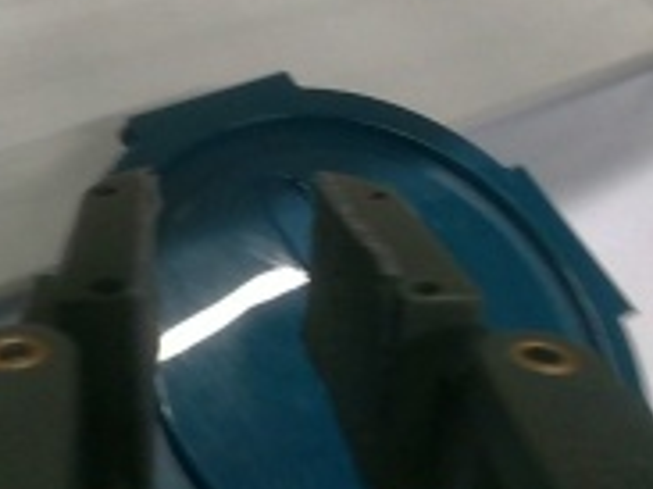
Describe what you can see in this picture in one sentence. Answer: Two dark gripper fingers reach over a shiny, round blue object with tabs on its rim, which lies on a pale surface.
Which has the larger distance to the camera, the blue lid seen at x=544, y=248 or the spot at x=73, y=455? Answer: blue lid seen at x=544, y=248
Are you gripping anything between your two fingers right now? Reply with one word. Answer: Unclear
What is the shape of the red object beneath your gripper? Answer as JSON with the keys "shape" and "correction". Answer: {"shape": "round, with tabs on the rim", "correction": "The object is blue, not red."}
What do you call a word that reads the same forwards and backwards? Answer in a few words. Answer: A palindrome
